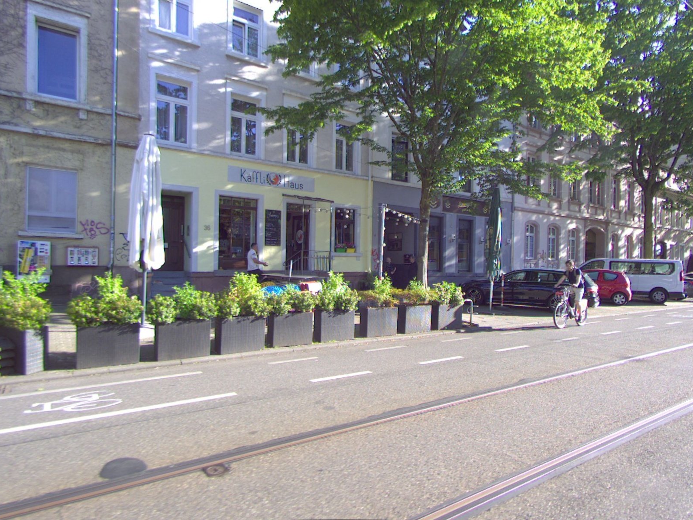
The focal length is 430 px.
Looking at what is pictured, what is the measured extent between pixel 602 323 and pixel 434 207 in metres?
9.59

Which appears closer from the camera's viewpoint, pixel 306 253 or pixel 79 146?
pixel 79 146

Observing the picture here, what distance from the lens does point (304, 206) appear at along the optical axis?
47.2 feet

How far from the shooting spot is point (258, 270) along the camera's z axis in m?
14.2

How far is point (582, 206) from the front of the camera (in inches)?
1077

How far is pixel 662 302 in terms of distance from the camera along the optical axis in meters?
18.6

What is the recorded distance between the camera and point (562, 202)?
26049 millimetres

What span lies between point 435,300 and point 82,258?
9.43 metres

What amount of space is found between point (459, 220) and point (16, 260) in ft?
56.7

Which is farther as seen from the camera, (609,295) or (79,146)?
(609,295)

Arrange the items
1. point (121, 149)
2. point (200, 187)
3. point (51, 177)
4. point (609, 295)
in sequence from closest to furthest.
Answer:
point (51, 177)
point (121, 149)
point (200, 187)
point (609, 295)

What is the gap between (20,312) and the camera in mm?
5785

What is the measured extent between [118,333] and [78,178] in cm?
730

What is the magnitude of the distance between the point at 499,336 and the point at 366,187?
31.6 ft

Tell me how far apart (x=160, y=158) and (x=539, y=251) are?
2062cm

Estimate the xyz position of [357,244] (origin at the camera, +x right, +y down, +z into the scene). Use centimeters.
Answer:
(44, -59, 1720)

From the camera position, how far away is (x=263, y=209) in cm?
1484

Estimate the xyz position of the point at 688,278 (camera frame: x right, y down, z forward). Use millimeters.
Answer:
(17144, 913, 21443)

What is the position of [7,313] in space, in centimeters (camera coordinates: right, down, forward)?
(-458, 69, 573)

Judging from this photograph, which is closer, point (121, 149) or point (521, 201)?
point (121, 149)

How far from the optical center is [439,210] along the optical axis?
19844mm

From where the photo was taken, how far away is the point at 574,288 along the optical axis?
12.0m

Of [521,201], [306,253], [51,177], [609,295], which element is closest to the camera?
[51,177]
